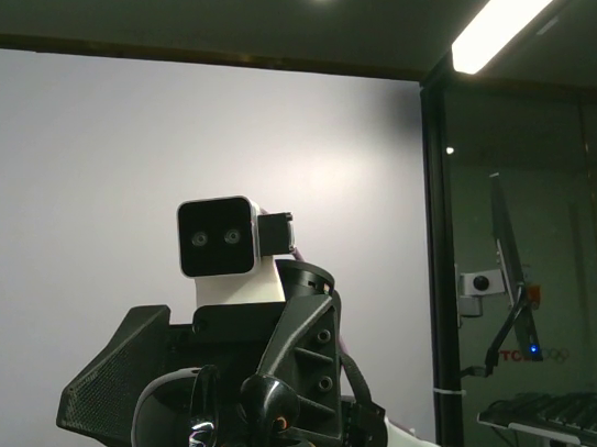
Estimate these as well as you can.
[request] Point 261,90 — depth?
(a) 79.1 cm
(b) 139.2 cm
[reply] a
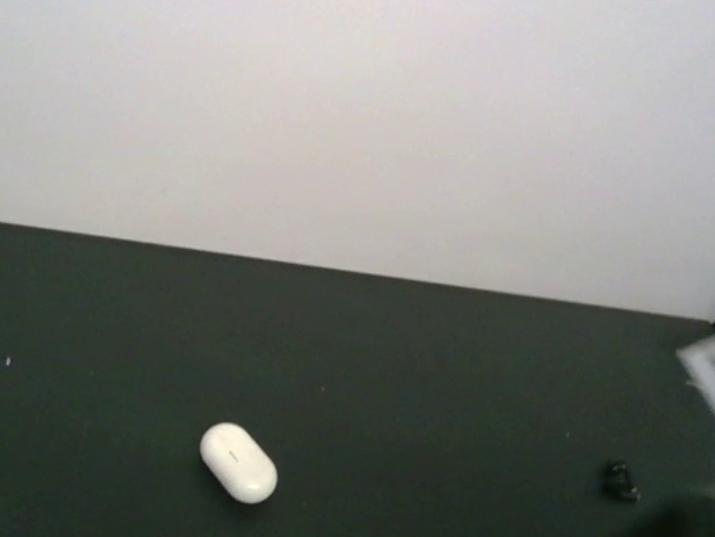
[request] Point 288,334 — depth?
(a) 33.6 cm
(b) 57.8 cm
[reply] b
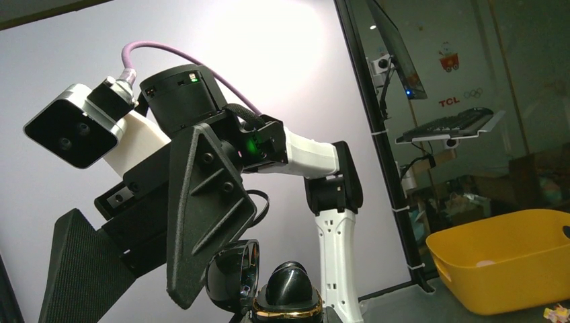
[request] Point 101,23 — depth?
(a) 390.6 cm
(b) 126.5 cm
(c) 72.0 cm
(d) 222.3 cm
[reply] c
